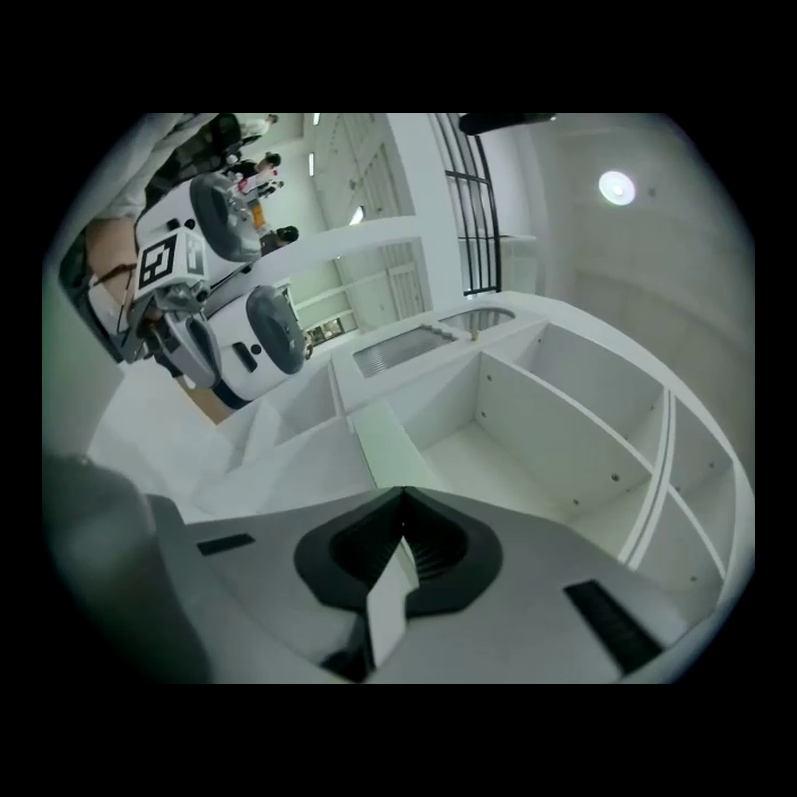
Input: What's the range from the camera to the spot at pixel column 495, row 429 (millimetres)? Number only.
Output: 411
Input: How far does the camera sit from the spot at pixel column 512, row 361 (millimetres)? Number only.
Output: 418
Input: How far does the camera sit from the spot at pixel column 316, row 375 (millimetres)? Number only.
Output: 502
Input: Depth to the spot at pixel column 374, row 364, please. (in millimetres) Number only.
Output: 392
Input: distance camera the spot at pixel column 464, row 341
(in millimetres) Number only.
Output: 368
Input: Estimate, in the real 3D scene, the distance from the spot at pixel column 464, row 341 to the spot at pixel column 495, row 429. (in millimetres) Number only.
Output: 241
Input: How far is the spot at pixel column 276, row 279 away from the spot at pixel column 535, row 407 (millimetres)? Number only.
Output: 1648
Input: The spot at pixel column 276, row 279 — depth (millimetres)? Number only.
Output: 976
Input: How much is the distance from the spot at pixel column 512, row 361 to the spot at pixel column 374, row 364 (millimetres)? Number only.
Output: 377
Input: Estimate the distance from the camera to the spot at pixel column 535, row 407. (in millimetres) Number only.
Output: 266
